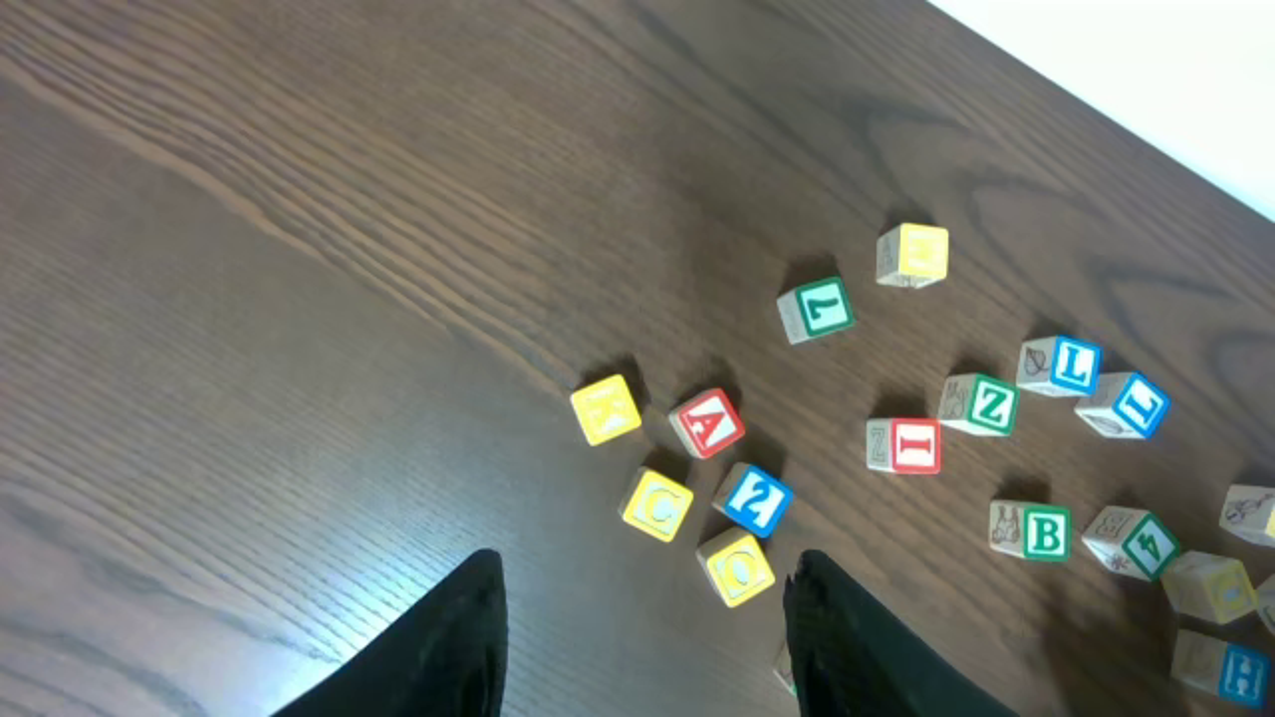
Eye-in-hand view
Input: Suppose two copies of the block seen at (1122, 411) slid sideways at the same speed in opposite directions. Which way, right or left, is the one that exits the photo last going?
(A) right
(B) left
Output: (B) left
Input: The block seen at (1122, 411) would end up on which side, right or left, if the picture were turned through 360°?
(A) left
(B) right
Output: (B) right
